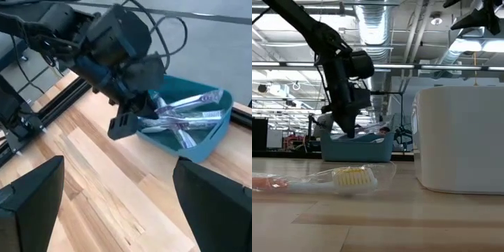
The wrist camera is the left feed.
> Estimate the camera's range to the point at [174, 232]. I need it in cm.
Around 39.2 centimetres.
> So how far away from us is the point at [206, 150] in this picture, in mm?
About 429 millimetres from the camera.
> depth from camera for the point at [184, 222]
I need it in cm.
About 39.6 centimetres from the camera.
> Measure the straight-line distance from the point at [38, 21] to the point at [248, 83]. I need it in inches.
Roughly 62.6 inches in a straight line.
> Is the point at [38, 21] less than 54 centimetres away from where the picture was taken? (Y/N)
Y
